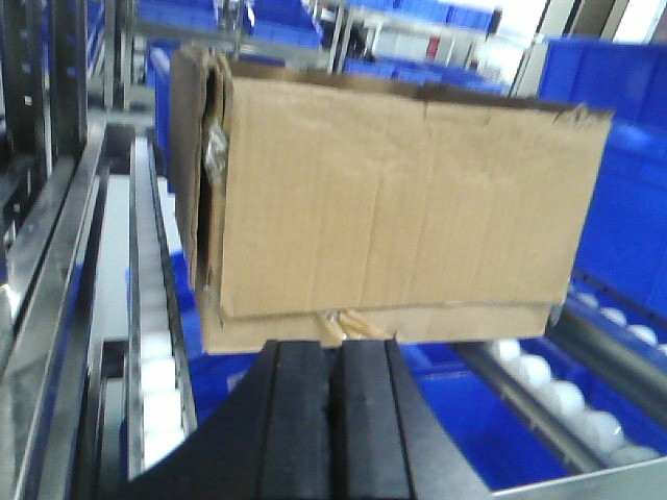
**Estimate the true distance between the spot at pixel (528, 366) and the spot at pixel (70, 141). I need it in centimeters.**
78.0 cm

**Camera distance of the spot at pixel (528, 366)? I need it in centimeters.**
43.2 cm

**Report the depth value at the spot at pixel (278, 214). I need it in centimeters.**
33.5 cm

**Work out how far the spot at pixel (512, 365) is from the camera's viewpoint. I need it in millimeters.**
435 mm

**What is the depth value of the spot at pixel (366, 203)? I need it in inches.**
14.1 in

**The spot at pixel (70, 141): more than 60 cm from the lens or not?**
yes

